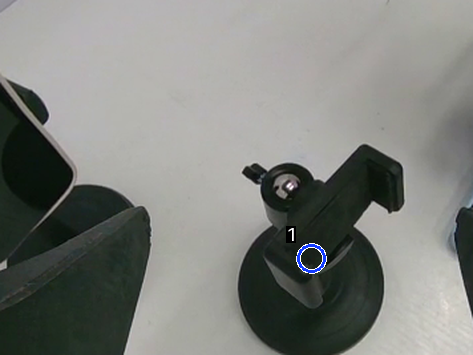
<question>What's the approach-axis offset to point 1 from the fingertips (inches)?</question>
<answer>Estimated 1.2 inches.</answer>
